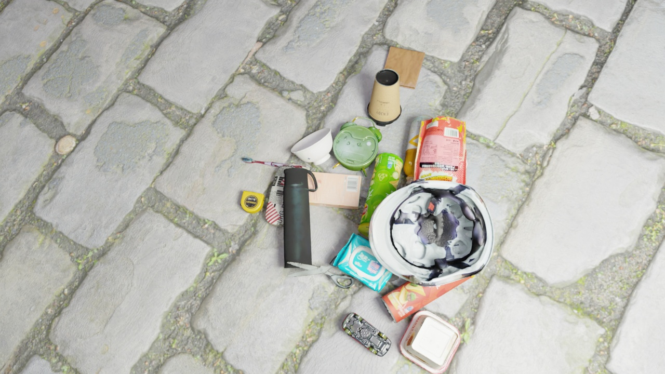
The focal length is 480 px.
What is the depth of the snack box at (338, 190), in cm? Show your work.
Edge pixels: (309, 192), (359, 196)
Actual size parallel to the image plane: about 13.1 cm
Size in pixels = sqrt((359 - 309)^2 + (196 - 192)^2) = 50 px
Distance from the camera = focal length * actual size / size in pixels = 480 * 13.1 / 50 = 125.8 cm
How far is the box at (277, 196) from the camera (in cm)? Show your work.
Edge pixels: (282, 166), (273, 225)
Actual size parallel to the image plane: about 15.4 cm
Size in pixels = sqrt((282 - 273)^2 + (225 - 166)^2) = 60 px
Distance from the camera = focal length * actual size / size in pixels = 480 * 15.4 / 60 = 123.2 cm
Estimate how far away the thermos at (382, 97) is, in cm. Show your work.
Edge pixels: (381, 69), (385, 125)
Actual size parallel to the image plane: about 14.5 cm
Size in pixels = sqrt((385 - 381)^2 + (125 - 69)^2) = 56 px
Distance from the camera = focal length * actual size / size in pixels = 480 * 14.5 / 56 = 124.3 cm
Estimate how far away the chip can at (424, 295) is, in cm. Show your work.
Edge pixels: (395, 322), (472, 276)
Actual size parallel to the image plane: about 20.9 cm
Size in pixels = sqrt((472 - 395)^2 + (322 - 276)^2) = 90 px
Distance from the camera = focal length * actual size / size in pixels = 480 * 20.9 / 90 = 111.5 cm
